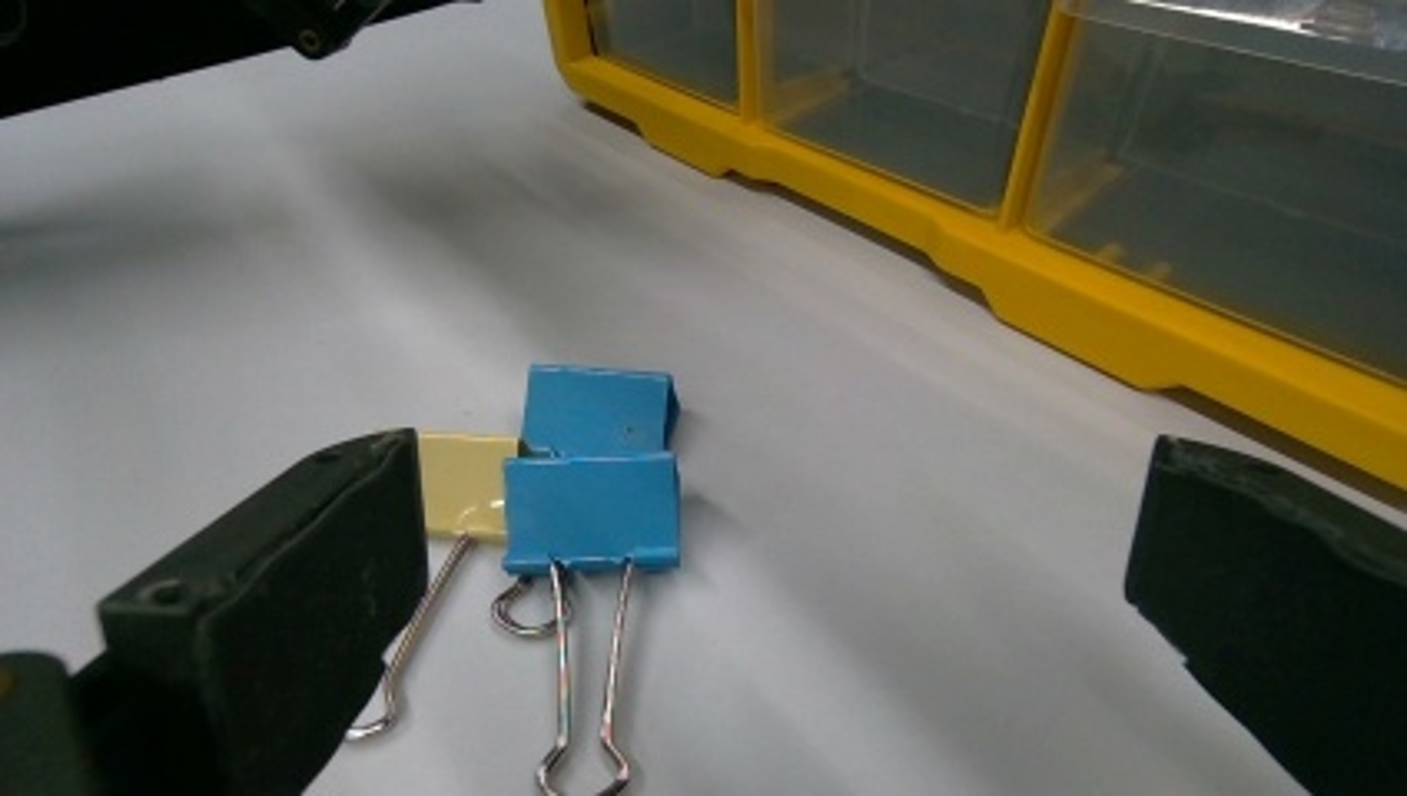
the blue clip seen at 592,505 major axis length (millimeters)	40
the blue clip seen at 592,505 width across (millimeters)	26
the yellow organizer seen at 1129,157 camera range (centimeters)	19.0
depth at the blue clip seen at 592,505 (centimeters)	17.2
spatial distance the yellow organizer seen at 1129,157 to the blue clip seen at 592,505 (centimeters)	16.7
